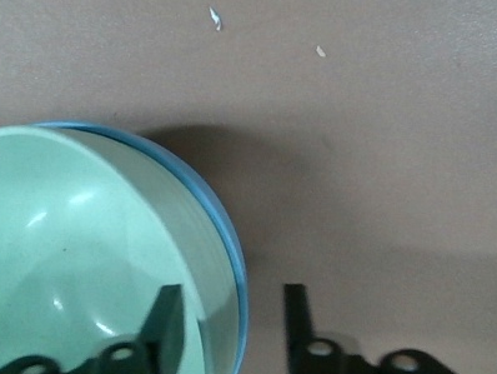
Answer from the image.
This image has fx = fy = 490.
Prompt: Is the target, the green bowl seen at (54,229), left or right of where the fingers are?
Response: left

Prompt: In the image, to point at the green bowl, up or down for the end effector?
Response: up

